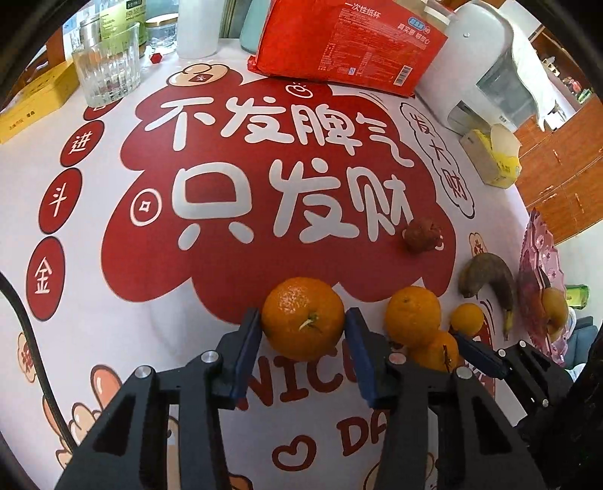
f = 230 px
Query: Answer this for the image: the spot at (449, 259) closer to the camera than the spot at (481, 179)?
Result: Yes
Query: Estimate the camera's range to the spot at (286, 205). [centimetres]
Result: 16.4
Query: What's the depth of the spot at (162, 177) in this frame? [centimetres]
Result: 14.4
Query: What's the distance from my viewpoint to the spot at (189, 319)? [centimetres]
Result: 12.1
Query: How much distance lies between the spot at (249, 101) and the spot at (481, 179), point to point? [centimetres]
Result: 39.3
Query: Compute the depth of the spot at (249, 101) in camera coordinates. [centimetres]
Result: 19.5
